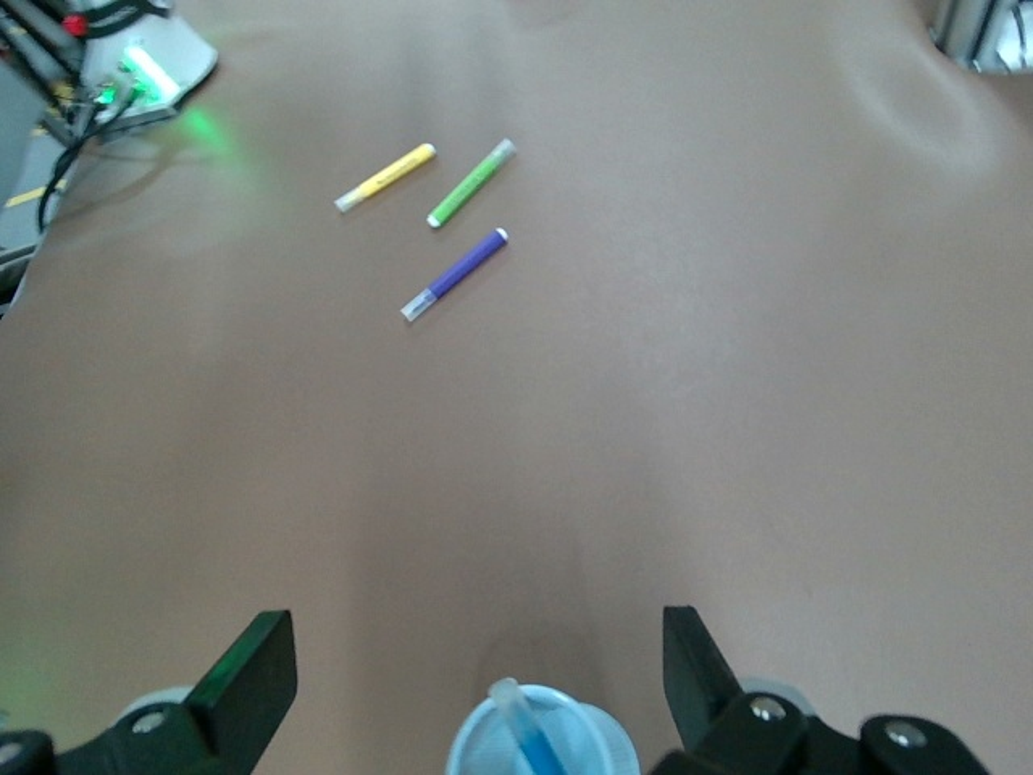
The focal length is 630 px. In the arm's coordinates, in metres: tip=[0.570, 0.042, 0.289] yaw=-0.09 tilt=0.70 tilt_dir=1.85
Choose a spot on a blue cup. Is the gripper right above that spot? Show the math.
Blue cup: pixel (468, 745)
Going straight down, the gripper lands at: (632, 696)
Error right in the picture ≈ -0.080 m
Error up in the picture ≈ -0.027 m
Picture right, in the arm's axes = (cos(yaw), sin(yaw)) = (cos(-0.09), sin(-0.09)) = (0.996, -0.090)
Picture up, in the arm's axes = (-sin(yaw), cos(yaw)) = (0.090, 0.996)
Move = error right × picture right + error up × picture up = -0.080 × (0.996, -0.090) + (-0.027) × (0.090, 0.996) = (-0.082, -0.020) m
Goal = tip + move = (0.570, 0.042) + (-0.082, -0.020) = (0.488, 0.022) m
Length of the move = √((-0.082)² + (-0.020)²) = 0.084 m
Lined up (within 0.02 m)? 0.084 ≥ 0.02, so no
